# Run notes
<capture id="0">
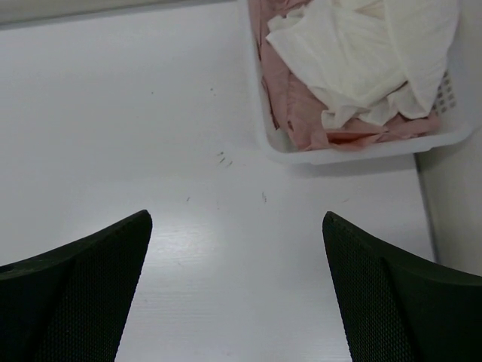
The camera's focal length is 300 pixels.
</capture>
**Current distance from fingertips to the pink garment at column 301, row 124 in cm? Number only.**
27

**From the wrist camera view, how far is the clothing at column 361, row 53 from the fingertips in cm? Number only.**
35

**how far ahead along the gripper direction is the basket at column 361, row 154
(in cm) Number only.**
17

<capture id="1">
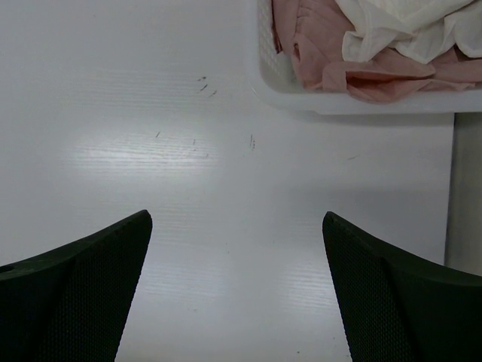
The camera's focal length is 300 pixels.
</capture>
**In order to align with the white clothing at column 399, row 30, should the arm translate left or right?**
right

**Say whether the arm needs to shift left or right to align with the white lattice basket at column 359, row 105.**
right

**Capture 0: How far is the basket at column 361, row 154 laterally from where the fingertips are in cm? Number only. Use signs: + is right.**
14

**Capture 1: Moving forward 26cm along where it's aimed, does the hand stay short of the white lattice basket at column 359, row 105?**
nope

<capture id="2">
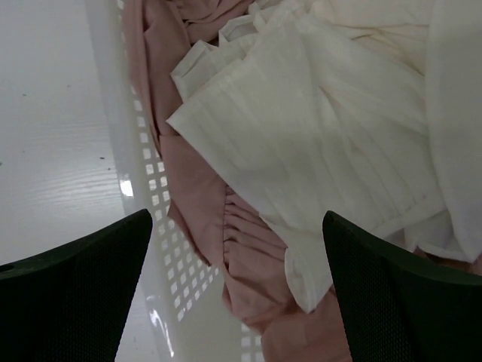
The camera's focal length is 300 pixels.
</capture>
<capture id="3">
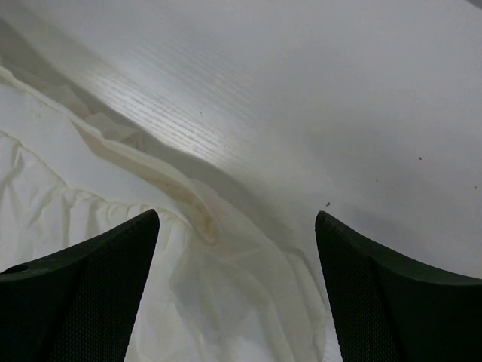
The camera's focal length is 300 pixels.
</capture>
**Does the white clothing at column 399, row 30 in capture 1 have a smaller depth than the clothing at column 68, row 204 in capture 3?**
nope

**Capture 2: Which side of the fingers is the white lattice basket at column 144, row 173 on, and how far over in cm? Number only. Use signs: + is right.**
-6

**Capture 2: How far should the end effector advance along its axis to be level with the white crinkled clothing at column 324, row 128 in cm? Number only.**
7

